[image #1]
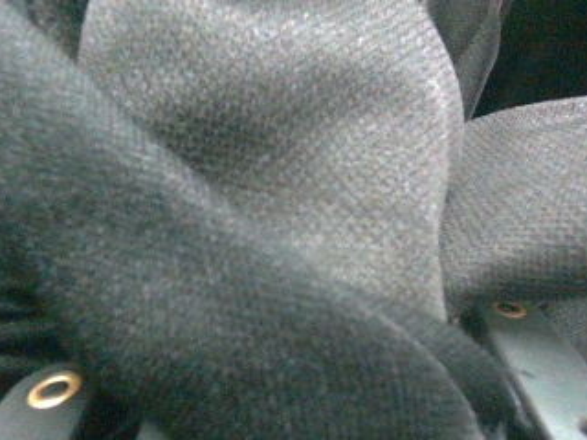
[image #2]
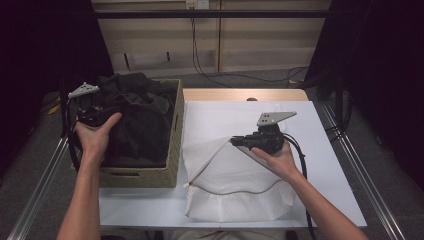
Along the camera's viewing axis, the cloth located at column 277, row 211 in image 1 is 70 mm out.
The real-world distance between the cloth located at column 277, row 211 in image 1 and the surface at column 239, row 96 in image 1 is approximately 21 mm.
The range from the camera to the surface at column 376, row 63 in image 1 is 72 mm.
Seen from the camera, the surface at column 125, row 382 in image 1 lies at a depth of 61 mm.
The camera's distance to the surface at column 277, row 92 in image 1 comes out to 68 mm.
